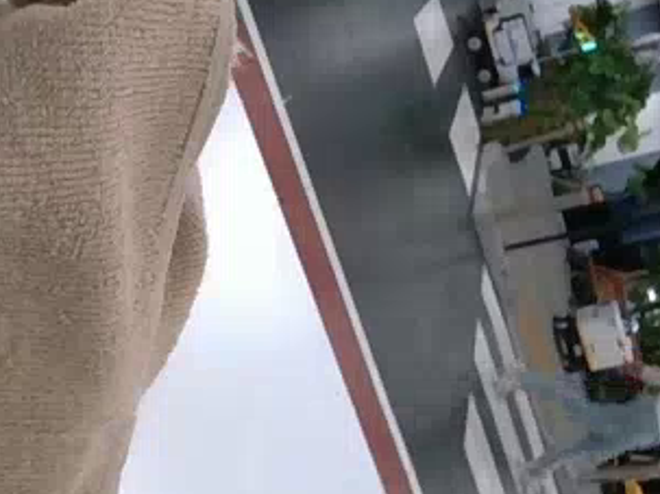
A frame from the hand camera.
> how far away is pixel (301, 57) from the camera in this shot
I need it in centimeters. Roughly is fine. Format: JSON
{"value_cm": 354}
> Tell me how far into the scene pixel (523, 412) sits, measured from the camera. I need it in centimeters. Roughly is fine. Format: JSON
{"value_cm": 669}
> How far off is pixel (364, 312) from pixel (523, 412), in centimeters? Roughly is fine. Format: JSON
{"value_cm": 355}
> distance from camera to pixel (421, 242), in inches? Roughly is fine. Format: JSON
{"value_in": 190}
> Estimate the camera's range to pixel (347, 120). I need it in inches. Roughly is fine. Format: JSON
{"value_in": 157}
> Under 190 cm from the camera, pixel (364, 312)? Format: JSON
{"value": false}
